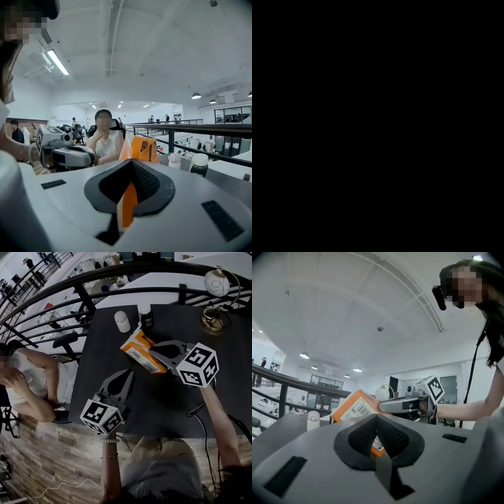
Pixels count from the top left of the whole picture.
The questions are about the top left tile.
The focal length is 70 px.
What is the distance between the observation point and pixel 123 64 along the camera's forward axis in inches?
98.04

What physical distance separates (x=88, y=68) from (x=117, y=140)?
3369mm

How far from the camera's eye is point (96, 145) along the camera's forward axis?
2.579ft

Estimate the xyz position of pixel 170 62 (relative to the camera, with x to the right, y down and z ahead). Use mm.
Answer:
(1701, -2511, 2082)

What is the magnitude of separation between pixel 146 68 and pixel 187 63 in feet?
5.82

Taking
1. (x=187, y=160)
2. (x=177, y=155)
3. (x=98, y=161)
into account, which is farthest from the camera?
(x=98, y=161)

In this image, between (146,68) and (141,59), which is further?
(146,68)

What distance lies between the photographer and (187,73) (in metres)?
2.33

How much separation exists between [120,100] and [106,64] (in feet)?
5.53

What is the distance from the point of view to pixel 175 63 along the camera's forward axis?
6.662 ft

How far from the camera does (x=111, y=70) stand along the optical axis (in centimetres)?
274.3

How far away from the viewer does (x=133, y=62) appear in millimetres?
2357

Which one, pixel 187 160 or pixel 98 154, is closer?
pixel 187 160

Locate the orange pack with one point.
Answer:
(143,147)

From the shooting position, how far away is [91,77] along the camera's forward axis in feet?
9.86

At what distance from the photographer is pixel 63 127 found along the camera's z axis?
2.65 metres

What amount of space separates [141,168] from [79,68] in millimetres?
3851

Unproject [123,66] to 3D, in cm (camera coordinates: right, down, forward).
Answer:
(-13.5, -245.2, 257.3)
